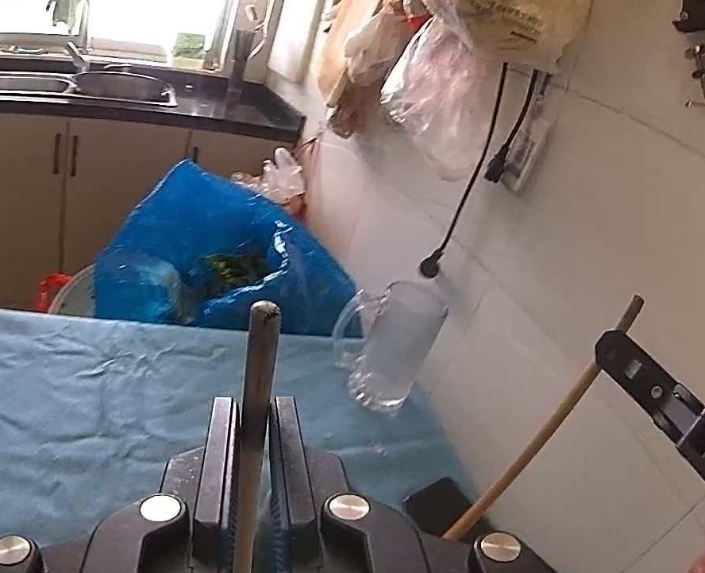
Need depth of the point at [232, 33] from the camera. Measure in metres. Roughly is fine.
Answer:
About 1.71 m from the camera.
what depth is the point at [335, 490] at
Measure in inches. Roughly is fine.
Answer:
The depth is 3 in.
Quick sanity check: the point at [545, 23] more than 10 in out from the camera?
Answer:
yes
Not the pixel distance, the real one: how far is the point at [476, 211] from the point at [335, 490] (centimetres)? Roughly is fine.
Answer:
Looks like 73 cm.
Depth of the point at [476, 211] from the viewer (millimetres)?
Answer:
Maybe 769 mm.
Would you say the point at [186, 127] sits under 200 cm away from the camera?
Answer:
yes
